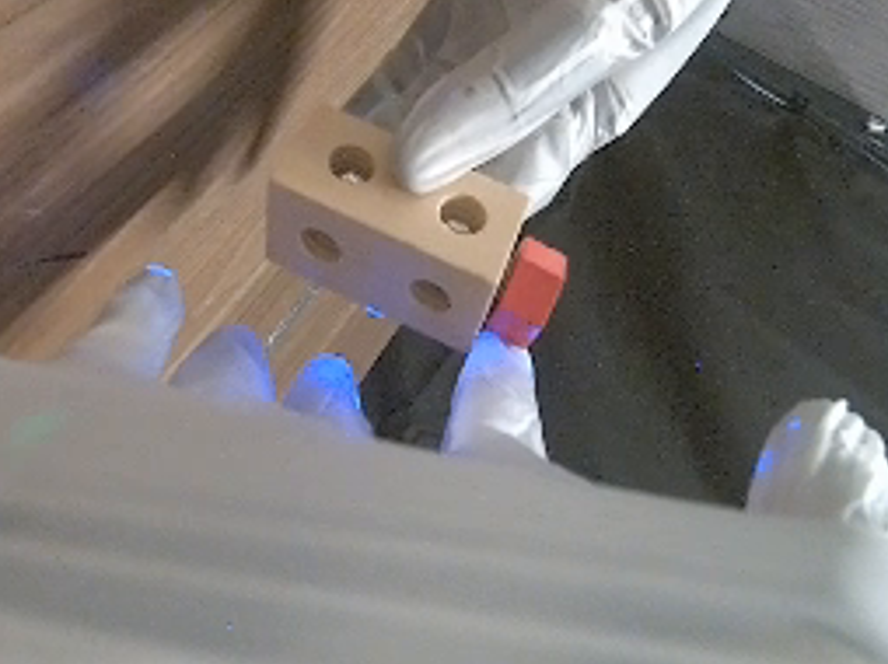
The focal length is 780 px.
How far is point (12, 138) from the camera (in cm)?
19.8
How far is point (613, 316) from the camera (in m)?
0.849
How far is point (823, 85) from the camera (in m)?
2.173
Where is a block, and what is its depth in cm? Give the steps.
Pixel: (407, 249)
Opposite edges: (275, 174), (502, 275)
Span in the image = sqrt((502 - 275)**2 + (275 - 174)**2) = 248 px
True span ~ 6.7 cm
Depth = focal length * true span / span in the image = 780 * 6.7 / 248 = 21.1 cm
